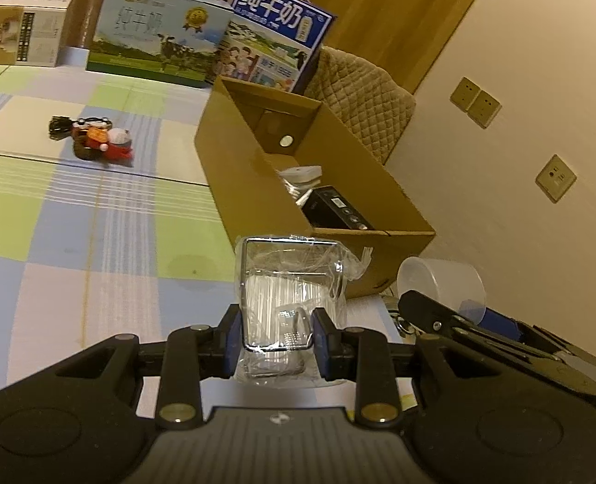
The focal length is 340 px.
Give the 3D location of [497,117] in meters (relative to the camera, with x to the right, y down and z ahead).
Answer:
(0.544, -0.328, 0.776)

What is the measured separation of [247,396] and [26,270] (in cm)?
24.8

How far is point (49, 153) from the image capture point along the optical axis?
1.211ft

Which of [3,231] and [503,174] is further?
[503,174]

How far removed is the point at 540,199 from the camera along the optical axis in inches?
26.64

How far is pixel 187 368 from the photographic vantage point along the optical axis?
7.7cm

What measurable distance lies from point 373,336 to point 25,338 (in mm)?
287

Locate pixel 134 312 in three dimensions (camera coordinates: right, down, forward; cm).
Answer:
(-15.5, 6.9, 29.8)

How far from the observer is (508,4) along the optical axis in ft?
2.25

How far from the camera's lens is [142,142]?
1.584 feet

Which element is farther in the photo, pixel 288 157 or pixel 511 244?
pixel 511 244

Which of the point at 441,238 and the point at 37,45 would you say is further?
the point at 441,238

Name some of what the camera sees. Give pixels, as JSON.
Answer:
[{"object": "wrapped wire rack", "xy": [290, 293]}]

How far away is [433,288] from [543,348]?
0.10 meters

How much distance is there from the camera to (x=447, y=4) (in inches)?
30.83

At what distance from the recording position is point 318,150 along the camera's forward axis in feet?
1.98

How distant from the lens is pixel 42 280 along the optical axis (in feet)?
0.86

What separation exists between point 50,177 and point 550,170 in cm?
97.3
